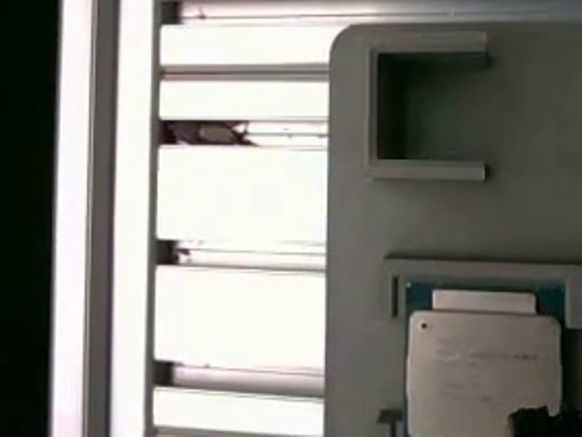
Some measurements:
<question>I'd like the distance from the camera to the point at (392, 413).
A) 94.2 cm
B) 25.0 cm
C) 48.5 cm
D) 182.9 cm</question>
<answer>B</answer>
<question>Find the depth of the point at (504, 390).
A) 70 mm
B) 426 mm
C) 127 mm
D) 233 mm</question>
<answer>D</answer>
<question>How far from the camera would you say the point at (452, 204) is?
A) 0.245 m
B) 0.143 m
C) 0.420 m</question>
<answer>A</answer>
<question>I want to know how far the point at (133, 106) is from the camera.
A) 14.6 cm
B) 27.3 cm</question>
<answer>B</answer>
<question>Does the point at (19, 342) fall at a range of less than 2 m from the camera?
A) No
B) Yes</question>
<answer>B</answer>
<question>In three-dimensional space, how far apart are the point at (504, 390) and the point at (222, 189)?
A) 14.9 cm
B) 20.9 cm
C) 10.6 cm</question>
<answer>C</answer>
